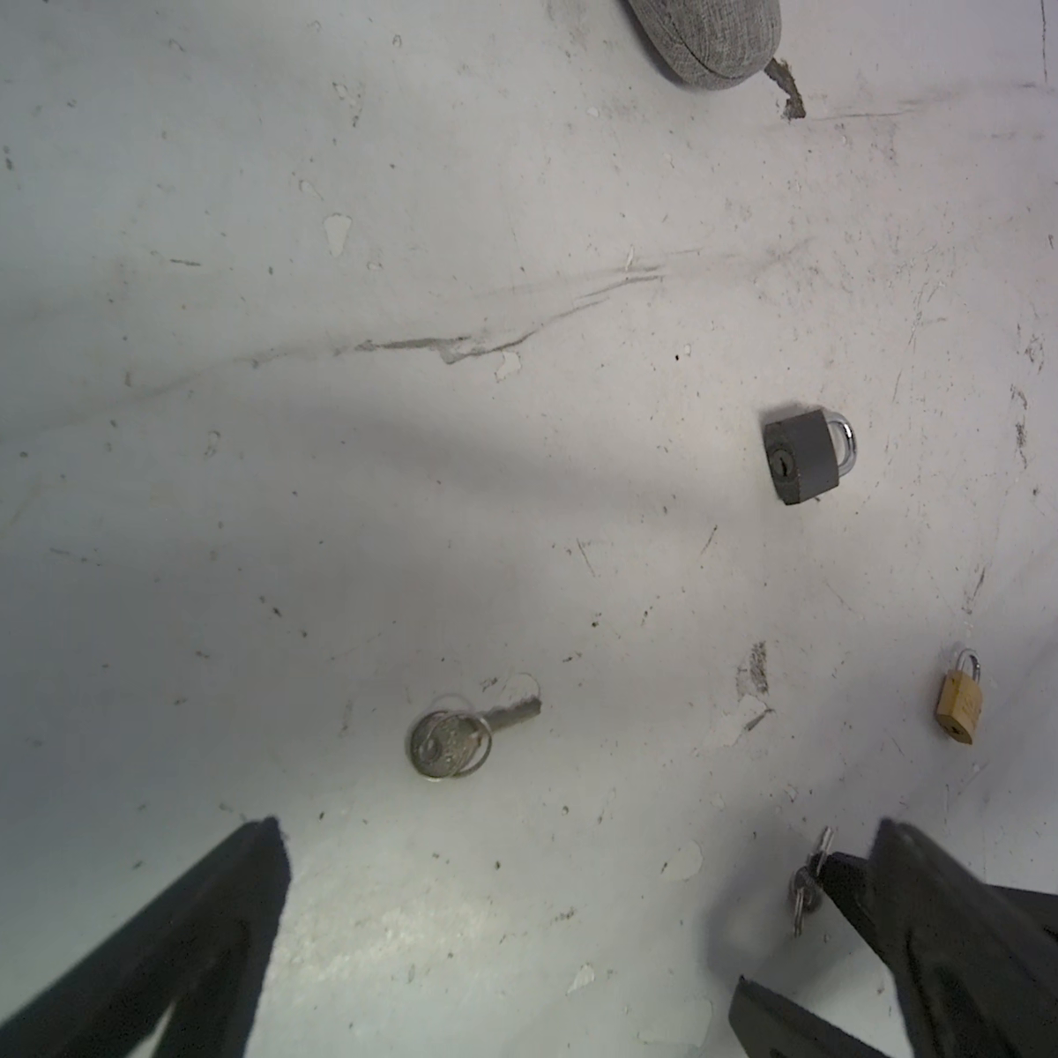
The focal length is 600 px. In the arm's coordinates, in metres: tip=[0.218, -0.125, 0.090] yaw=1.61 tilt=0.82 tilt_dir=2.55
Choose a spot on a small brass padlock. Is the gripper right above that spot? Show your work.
Small brass padlock: pixel (961, 692)
Spot straight below the gripper: (423, 772)
Gap right in the picture: about 0.264 m
Gap up in the picture: about 0.006 m
Picture right, in the arm's axes = (cos(yaw), sin(yaw)) = (cos(1.61), sin(1.61)) = (-0.039, 0.999)
Picture up, in the arm's axes = (-sin(yaw), cos(yaw)) = (-0.999, -0.039)
Move = gap right * picture right + gap up * picture up = 0.264 * (-0.039, 0.999) + 0.006 * (-0.999, -0.039) = (-0.016, 0.264) m
Target = tip + move = (0.218, -0.125) + (-0.016, 0.264) = (0.202, 0.139) m
Length of the move = sqrt((-0.016)^2 + 0.264^2) = 0.264 m
Lined up (within 0.02 m)? 0.264 >= 0.02, so no
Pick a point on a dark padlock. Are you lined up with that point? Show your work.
Dark padlock: pixel (802, 460)
Spot straight below the gripper: (423, 772)
Gap right in the picture: about 0.143 m
Gap up in the picture: about 0.095 m
Picture right, in the arm's axes = (cos(yaw), sin(yaw)) = (cos(1.61), sin(1.61)) = (-0.039, 0.999)
Picture up, in the arm's axes = (-sin(yaw), cos(yaw)) = (-0.999, -0.039)
Move = gap right * picture right + gap up * picture up = 0.143 * (-0.039, 0.999) + 0.095 * (-0.999, -0.039) = (-0.100, 0.139) m
Target = tip + move = (0.218, -0.125) + (-0.100, 0.139) = (0.118, 0.014) m
Length of the move = sqrt((-0.100)^2 + 0.139^2) = 0.171 m
Lined up (within 0.02 m)? 0.171 >= 0.02, so no
